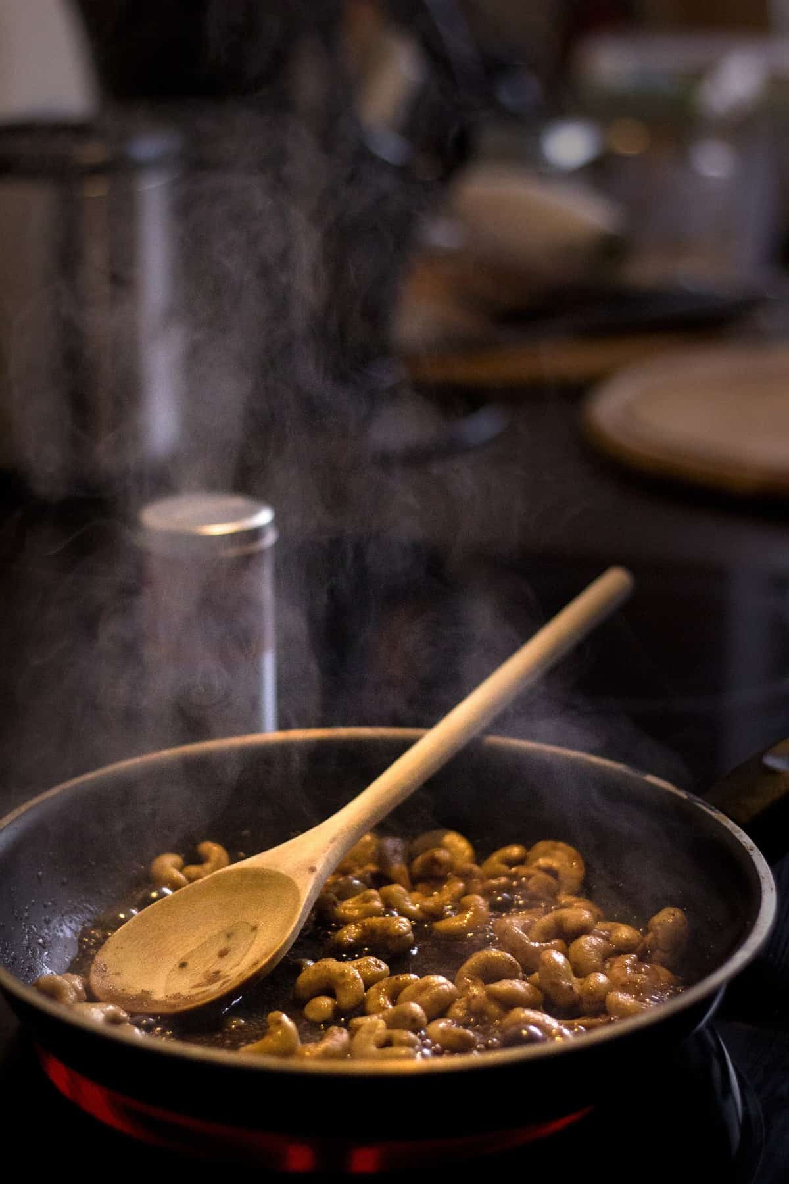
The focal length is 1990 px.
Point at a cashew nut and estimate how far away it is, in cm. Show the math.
Location: (377, 935)
Edges: (333, 937), (413, 933)
Size in the image = √((413 − 333)² + (937 − 933)²) = 80 px
Physical size ≈ 2.9 cm
Depth = focal length × physical size ÷ size in the image = 1990 × 2.9 ÷ 80 = 72.1 cm
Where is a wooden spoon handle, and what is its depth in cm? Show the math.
Location: (479, 707)
Edges: (328, 844), (628, 572)
Size in the image = √((628 − 328)² + (844 − 572)²) = 405 px
Physical size ≈ 15.5 cm
Depth = focal length × physical size ÷ size in the image = 1990 × 15.5 ÷ 405 = 76.2 cm
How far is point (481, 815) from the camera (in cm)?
79.1
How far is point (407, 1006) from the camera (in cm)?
66.4
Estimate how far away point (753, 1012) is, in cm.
70.8
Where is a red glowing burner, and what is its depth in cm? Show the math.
Location: (269, 1142)
Edges: (51, 1080), (586, 1113)
Size in the image = √((586 − 51)² + (1113 − 1080)²) = 536 px
Physical size ≈ 16.6 cm
Depth = focal length × physical size ÷ size in the image = 1990 × 16.6 ÷ 536 = 61.6 cm
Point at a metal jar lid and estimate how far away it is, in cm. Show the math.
Location: (207, 526)
Edges: (140, 526), (273, 525)
Size in the image = √((273 − 140)² + (526 − 525)²) = 133 px
Physical size ≈ 5.7 cm
Depth = focal length × physical size ÷ size in the image = 1990 × 5.7 ÷ 133 = 85.3 cm
